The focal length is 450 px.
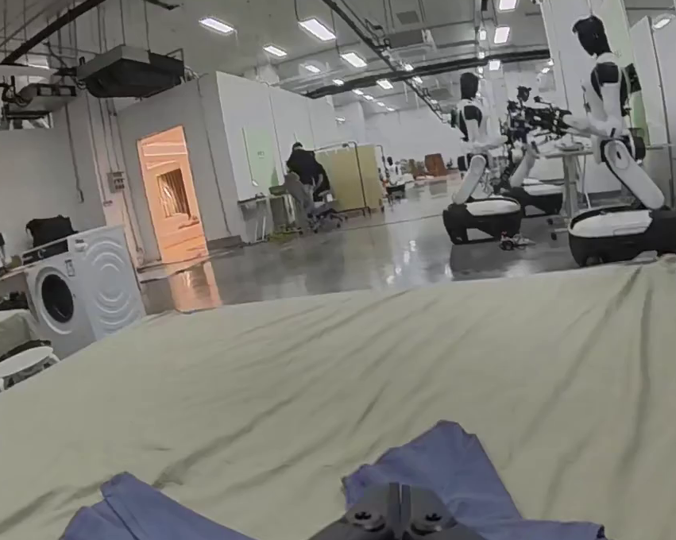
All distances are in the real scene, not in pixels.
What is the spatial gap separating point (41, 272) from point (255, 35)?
7.537m

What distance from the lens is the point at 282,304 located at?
1.300m

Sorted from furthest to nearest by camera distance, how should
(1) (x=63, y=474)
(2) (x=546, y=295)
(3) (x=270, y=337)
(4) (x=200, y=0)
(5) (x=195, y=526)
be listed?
(4) (x=200, y=0)
(3) (x=270, y=337)
(2) (x=546, y=295)
(1) (x=63, y=474)
(5) (x=195, y=526)

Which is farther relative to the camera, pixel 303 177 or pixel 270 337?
pixel 303 177

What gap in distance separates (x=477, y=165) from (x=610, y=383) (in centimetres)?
367.8

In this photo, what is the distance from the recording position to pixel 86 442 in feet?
2.100

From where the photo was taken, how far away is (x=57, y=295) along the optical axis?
2785mm

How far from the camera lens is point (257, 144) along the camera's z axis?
833.2 centimetres

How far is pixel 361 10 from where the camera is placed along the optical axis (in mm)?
8386

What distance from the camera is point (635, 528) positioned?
0.898 feet

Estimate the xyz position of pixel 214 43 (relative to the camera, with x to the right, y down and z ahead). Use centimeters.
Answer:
(-267.0, -474.1, 862.5)

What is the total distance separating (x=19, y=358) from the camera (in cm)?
147.9

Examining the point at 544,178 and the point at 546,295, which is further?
the point at 544,178

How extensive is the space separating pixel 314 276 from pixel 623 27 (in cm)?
351.8

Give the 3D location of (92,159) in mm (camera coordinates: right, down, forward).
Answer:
(-4494, -2040, 7419)

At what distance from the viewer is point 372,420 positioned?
0.563m

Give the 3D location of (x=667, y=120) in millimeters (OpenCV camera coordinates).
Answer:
(3002, -1469, 3310)

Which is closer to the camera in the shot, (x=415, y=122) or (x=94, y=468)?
(x=94, y=468)

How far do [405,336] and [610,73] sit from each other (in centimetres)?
217.0

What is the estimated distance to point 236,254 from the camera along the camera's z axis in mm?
7212

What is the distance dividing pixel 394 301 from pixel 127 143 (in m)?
8.606

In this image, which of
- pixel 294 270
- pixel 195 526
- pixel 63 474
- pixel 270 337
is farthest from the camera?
pixel 294 270

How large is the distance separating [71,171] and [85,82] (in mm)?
1926
